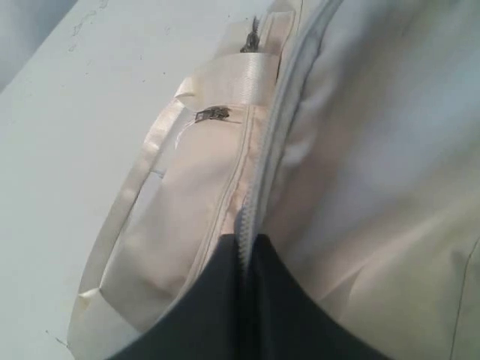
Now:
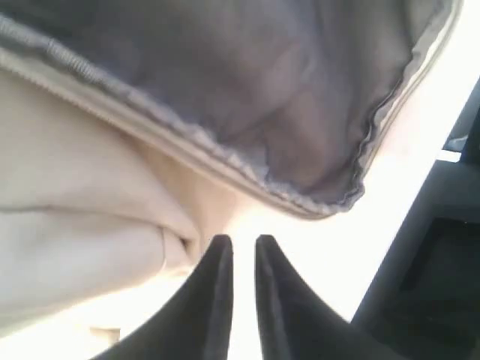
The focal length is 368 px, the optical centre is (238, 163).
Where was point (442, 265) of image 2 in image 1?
out of view
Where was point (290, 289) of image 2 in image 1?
on the gripper
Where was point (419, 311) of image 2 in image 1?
out of view
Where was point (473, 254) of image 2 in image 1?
out of view
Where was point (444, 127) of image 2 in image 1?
out of view
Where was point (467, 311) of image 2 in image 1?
out of view
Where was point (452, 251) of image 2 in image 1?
out of view
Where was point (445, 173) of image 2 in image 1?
out of view
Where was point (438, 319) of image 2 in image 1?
out of view
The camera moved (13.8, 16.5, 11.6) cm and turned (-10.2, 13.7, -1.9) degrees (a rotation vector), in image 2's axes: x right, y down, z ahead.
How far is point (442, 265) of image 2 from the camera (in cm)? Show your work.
Same point in image 1: out of view, so can't triangulate
Estimated depth ≈ 45.0 cm
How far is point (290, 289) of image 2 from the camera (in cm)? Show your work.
Same point in image 1: it moves with the camera, so can't triangulate
Estimated depth ≈ 8.3 cm
